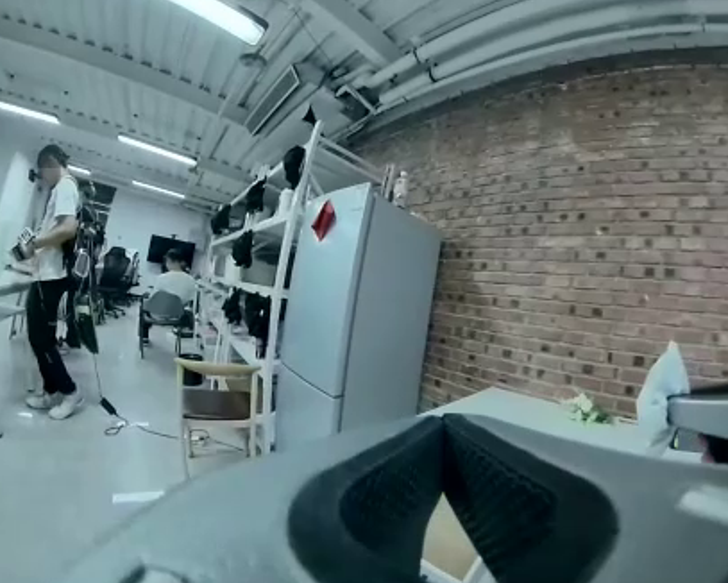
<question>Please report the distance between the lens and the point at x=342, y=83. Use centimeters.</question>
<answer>About 187.4 cm from the camera.</answer>
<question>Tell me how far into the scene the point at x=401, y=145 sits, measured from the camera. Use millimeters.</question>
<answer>Somewhere near 1884 mm.</answer>
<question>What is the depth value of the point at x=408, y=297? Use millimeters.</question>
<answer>About 1265 mm from the camera.</answer>
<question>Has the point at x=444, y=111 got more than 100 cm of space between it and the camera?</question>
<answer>Yes.</answer>
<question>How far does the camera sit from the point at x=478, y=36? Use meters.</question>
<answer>1.034 m.</answer>
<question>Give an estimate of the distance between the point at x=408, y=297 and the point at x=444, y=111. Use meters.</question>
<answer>They're about 1.361 m apart.</answer>
